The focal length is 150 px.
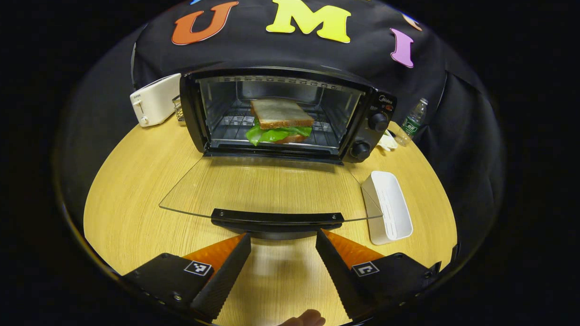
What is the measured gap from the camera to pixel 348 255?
0.087m

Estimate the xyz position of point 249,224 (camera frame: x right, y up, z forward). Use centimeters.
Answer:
(-4.6, -8.1, 15.6)

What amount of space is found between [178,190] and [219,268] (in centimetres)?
21.8

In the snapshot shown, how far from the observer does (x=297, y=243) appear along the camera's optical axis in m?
0.189

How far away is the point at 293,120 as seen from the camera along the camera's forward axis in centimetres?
26.1

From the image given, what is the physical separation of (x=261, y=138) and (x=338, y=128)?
0.480 ft

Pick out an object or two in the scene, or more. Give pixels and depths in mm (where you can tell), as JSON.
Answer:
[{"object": "white toaster", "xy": [154, 99]}, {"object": "white oblong plastic tray", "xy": [388, 205], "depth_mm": 224}, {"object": "pale wooden worktop", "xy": [128, 198]}, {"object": "black electric countertop oven", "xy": [288, 73], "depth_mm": 157}, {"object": "black bar handle", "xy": [277, 217]}, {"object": "clear plastic bottle", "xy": [413, 121]}]

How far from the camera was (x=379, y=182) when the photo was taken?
0.246m

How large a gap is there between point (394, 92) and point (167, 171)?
933 millimetres

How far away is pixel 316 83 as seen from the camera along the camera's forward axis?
0.170m

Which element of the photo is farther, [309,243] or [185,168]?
[185,168]

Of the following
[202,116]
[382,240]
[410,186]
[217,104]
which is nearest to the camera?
[382,240]

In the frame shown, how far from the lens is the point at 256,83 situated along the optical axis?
0.372 metres

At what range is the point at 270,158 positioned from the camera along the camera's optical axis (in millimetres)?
303

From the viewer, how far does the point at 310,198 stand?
0.810 ft

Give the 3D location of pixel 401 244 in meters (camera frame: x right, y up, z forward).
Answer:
(0.216, -0.173, 0.187)

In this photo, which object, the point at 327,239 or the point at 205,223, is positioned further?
the point at 205,223

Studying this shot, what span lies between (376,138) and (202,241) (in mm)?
341
